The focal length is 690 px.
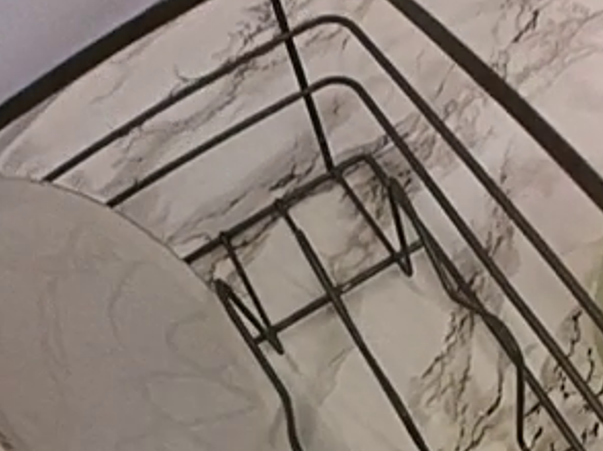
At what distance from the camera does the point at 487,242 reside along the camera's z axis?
0.948 feet

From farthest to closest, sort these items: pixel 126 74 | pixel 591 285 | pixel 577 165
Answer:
pixel 126 74, pixel 591 285, pixel 577 165

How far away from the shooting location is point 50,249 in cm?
17.7

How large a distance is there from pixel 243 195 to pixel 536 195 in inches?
5.50

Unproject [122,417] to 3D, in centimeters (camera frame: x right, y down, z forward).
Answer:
(-4.3, 4.3, 15.4)

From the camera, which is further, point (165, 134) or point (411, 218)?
point (165, 134)

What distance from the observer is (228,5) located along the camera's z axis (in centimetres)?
43.9

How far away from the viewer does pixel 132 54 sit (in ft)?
1.44

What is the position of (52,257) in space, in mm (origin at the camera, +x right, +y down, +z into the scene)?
(-66, 7, 175)

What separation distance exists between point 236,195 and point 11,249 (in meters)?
0.18

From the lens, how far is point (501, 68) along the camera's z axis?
343 mm

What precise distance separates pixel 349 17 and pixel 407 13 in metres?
0.19

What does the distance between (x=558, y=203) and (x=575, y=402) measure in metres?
0.09

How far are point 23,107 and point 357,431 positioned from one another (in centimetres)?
18.0

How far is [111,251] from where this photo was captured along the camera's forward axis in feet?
0.64

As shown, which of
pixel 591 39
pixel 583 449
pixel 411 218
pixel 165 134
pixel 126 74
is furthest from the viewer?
pixel 126 74

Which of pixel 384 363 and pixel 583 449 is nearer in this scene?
pixel 583 449

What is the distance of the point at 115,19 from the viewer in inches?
18.89

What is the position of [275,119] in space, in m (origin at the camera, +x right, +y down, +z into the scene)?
(-0.014, -0.056, 0.365)

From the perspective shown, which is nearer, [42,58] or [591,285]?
[591,285]

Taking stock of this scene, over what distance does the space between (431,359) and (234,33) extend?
0.811ft

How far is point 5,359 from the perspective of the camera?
14.0cm

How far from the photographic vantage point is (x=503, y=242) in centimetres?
28.7
